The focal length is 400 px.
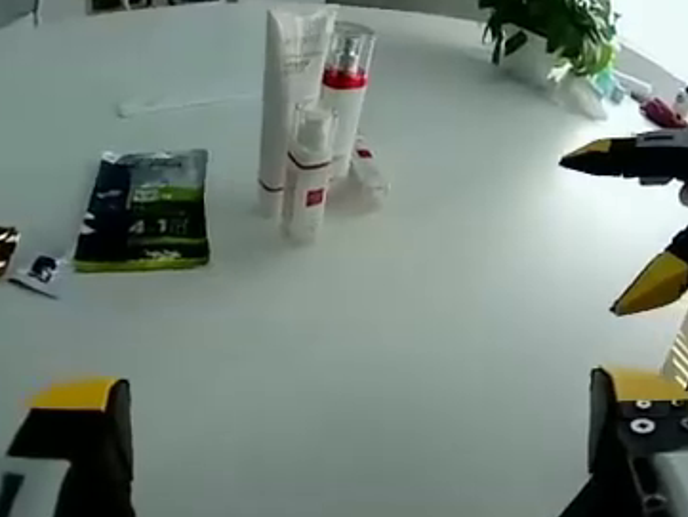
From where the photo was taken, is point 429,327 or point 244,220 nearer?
point 429,327

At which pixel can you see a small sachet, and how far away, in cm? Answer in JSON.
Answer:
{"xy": [37, 277], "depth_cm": 25.7}

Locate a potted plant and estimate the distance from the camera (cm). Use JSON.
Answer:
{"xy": [547, 12], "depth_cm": 69.7}

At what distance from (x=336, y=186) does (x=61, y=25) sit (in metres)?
0.855

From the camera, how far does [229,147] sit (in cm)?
42.2

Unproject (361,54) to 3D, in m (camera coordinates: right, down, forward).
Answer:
(0.013, -0.165, 0.296)

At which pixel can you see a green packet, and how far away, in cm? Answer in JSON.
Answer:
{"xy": [143, 208], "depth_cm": 33.1}

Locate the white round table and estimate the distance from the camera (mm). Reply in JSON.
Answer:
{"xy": [376, 308], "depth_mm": 310}

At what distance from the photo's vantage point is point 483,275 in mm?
354

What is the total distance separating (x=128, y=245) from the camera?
0.301 metres

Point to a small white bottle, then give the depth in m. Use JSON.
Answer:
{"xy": [307, 170], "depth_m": 0.288}

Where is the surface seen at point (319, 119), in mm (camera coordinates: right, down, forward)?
(-18, -96, 267)

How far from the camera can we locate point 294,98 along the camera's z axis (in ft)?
0.925

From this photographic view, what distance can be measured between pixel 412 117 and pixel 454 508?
50.4 centimetres

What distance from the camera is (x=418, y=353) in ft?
0.940

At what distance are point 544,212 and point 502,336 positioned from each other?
21.4 centimetres

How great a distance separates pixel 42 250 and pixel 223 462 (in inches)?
9.09

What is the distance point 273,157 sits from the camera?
0.312 meters

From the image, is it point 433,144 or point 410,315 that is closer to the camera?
point 410,315

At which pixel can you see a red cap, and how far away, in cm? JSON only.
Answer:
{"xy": [345, 81], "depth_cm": 30.4}

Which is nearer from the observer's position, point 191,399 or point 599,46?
point 191,399

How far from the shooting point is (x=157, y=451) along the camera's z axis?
0.204 meters

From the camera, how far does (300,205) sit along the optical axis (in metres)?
0.311
